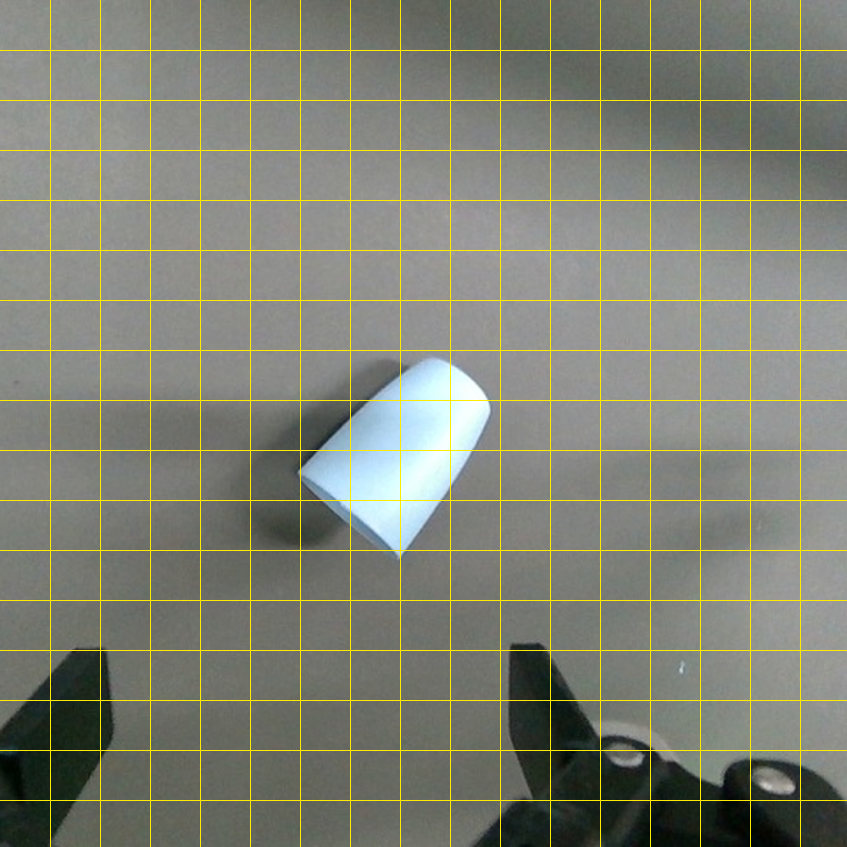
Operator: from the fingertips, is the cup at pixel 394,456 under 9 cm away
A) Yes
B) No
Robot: B)
